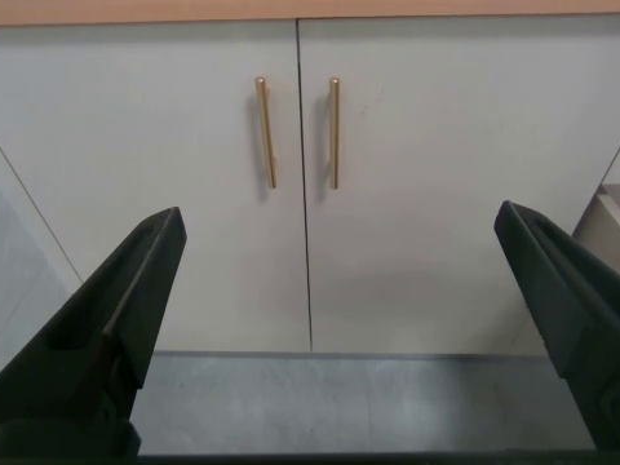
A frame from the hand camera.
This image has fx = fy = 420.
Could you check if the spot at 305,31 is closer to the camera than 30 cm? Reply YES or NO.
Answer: NO.
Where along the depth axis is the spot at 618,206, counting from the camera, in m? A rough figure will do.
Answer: The camera sees the spot at 618,206 at a depth of 0.57 m.
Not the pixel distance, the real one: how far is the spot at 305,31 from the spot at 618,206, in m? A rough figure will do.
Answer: Measured in 3D, the distance from the spot at 305,31 to the spot at 618,206 is 0.48 m.
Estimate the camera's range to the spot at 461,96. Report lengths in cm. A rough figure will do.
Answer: The distance between the lens and the spot at 461,96 is 46 cm.
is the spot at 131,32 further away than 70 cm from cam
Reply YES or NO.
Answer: NO.
